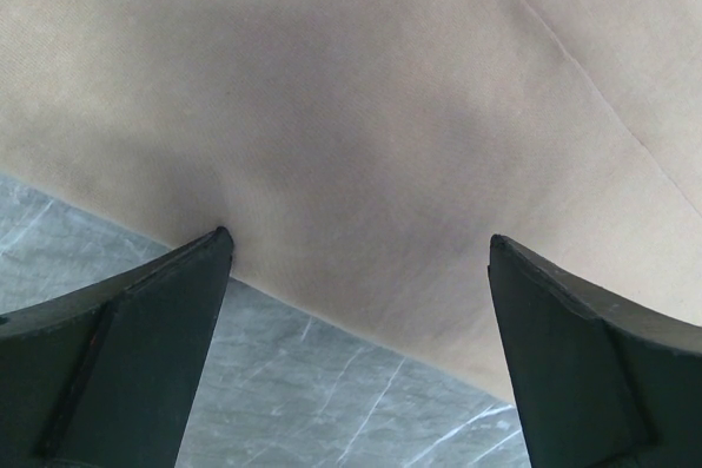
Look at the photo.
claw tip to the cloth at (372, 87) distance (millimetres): 49
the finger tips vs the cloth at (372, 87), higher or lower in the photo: lower
